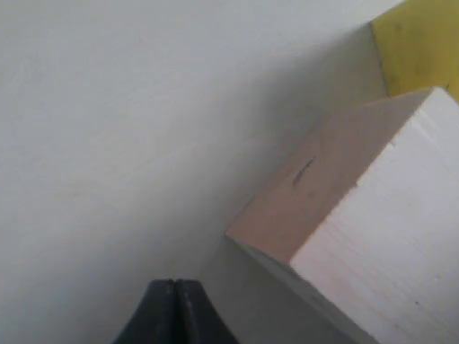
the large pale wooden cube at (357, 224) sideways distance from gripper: 2.3 in right.
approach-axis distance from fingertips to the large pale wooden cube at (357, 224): 1.3 in.
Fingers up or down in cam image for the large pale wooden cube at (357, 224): Up.
